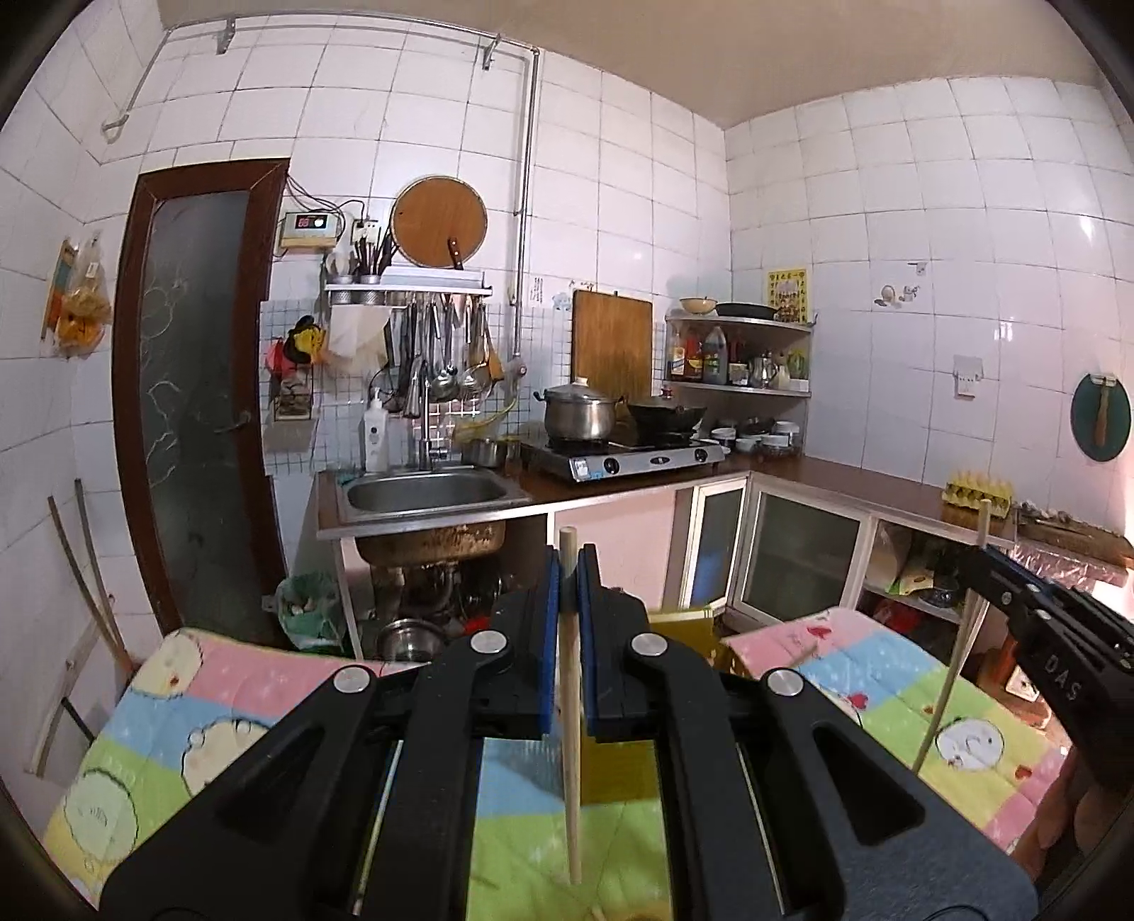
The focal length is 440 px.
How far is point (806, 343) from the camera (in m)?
1.933
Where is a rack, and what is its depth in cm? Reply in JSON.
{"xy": [407, 288], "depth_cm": 133.8}
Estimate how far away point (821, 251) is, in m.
1.773
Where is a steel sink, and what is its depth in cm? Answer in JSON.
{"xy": [426, 493], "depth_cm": 123.5}
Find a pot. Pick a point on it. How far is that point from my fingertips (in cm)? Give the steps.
Where the fingertips would meet: pixel (566, 565), depth ~ 13.1 cm
Pot: pixel (578, 411), depth ~ 142.3 cm
Forward = object depth - fingertip depth = 142.3 - 13.1 = 129.2 cm
Right of the fingertips ~ 3.7 cm
Down from the fingertips ~ -16.2 cm
Total distance = sqrt(forward**2 + right**2 + down**2) = sqrt(129.2**2 + 3.7**2 + (-16.2)**2) = 130.3 cm
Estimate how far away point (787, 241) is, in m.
1.937
